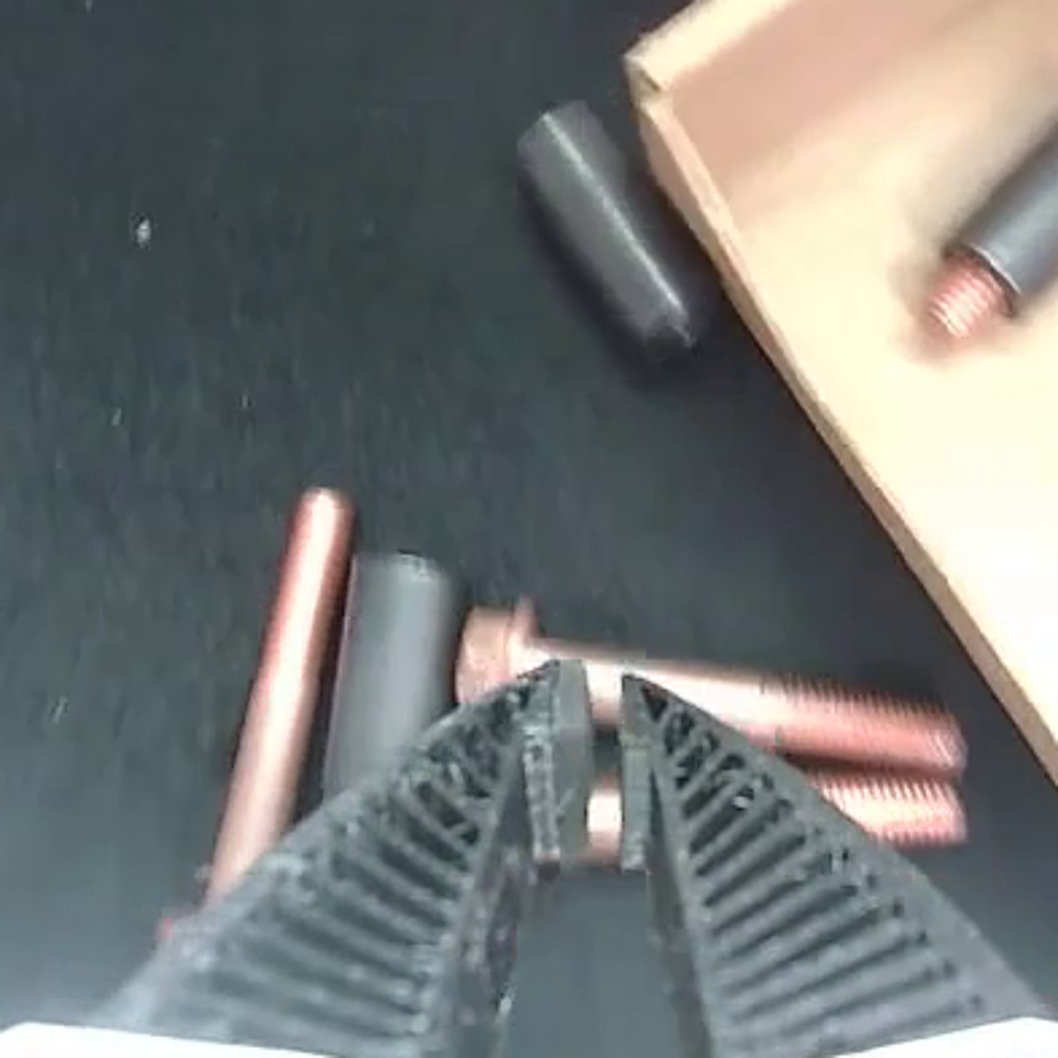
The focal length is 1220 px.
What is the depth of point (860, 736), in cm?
18.8
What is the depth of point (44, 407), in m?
0.208
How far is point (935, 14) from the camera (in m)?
0.190
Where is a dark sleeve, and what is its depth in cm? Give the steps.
Pixel: (391, 660)
Edges: (338, 671), (449, 688)
Apparent span = √((449 − 338)² + (688 − 671)²) = 112 px
Physical span ≈ 1.7 cm
Depth = focal length × physical span ÷ apparent span = 1220 × 1.7 ÷ 112 = 18.5 cm
